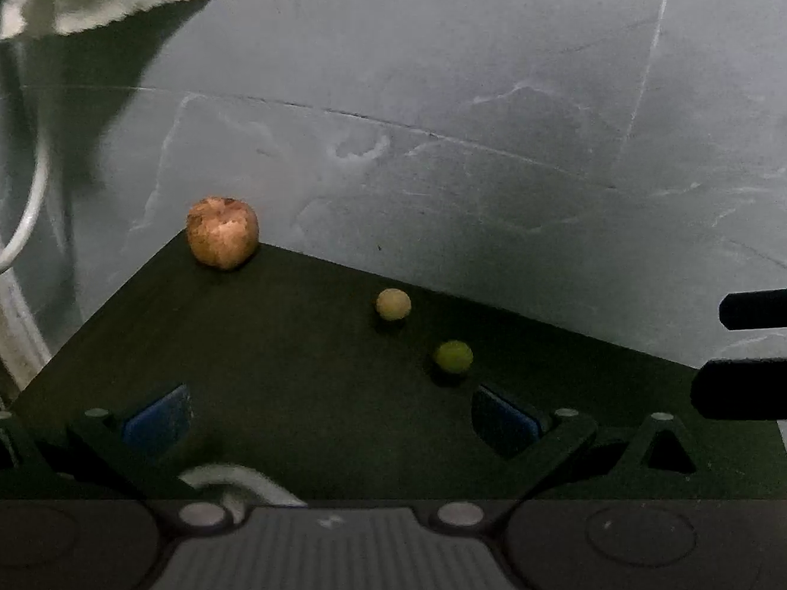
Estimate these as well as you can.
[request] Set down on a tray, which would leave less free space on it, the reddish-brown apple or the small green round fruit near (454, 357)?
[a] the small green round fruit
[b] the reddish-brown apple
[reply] [b]
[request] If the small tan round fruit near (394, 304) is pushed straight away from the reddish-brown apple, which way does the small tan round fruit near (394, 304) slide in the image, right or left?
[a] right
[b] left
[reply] [a]
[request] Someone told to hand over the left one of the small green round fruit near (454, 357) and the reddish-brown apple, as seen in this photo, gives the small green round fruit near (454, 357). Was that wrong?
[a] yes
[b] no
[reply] [a]
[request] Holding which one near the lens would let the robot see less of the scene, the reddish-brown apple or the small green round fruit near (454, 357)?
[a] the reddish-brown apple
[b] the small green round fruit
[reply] [a]
